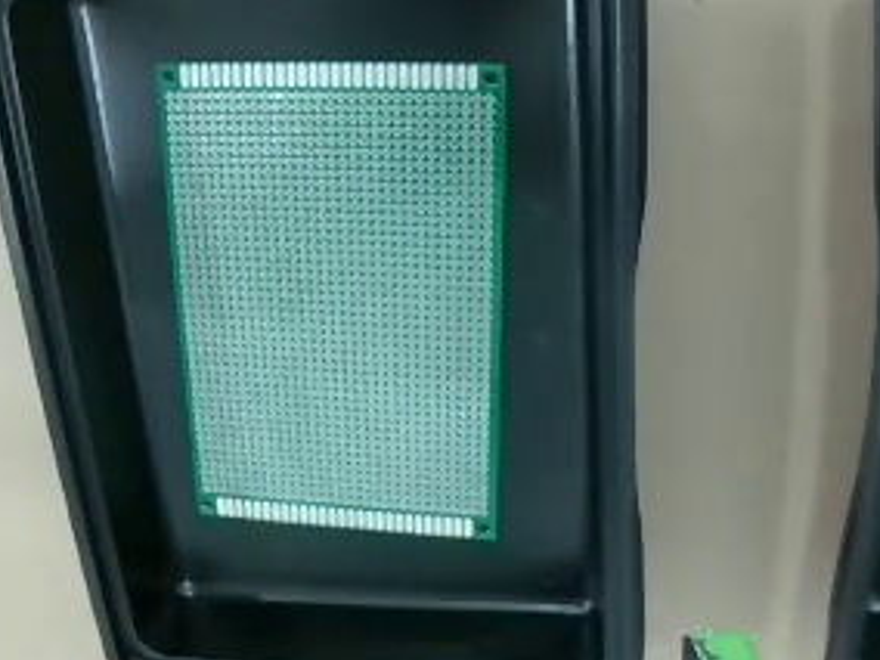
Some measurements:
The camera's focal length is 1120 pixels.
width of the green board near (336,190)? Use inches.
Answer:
Measured across, the green board near (336,190) comes to 3 inches.
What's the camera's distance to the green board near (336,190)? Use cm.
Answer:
The green board near (336,190) sits 25 centimetres from the camera.
